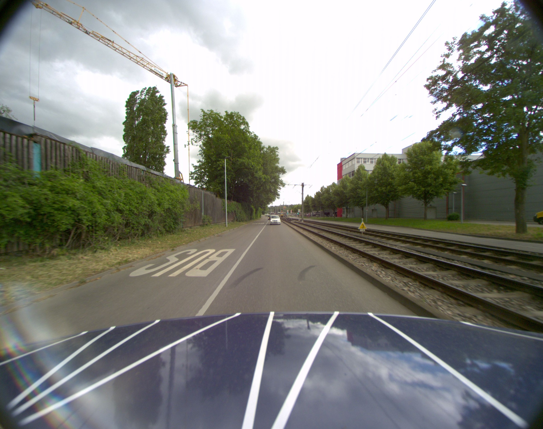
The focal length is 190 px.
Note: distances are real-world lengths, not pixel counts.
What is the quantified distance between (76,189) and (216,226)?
1468 cm

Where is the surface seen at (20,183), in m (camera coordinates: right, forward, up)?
(-5.78, 4.37, 0.76)

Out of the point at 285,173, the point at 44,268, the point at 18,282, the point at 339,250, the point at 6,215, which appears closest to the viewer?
the point at 6,215

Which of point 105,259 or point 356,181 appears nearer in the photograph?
point 105,259

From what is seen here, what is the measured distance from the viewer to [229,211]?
2619 cm

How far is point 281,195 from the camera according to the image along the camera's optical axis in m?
43.3

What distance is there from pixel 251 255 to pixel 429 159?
31.0 m

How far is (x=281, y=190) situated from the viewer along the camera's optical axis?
44.0 m

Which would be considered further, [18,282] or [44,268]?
[44,268]

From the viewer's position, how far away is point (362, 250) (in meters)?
8.74

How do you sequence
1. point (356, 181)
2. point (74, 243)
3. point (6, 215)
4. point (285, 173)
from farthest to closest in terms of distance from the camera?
1. point (356, 181)
2. point (285, 173)
3. point (74, 243)
4. point (6, 215)

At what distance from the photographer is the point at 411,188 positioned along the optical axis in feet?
92.0

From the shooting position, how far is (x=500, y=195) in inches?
1005

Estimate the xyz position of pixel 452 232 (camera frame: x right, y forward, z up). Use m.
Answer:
(16.29, 17.27, -1.46)

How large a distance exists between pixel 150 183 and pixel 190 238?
3907 mm

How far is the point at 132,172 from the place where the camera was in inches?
331

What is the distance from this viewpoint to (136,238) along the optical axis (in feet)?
27.6

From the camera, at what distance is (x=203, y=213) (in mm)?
16990

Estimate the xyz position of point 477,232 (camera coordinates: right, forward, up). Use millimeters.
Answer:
(16842, 15641, -1267)

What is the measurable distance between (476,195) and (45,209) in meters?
43.2

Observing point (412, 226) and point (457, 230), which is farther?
point (412, 226)

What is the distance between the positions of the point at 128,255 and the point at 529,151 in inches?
965

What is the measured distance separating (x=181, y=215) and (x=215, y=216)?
8992mm
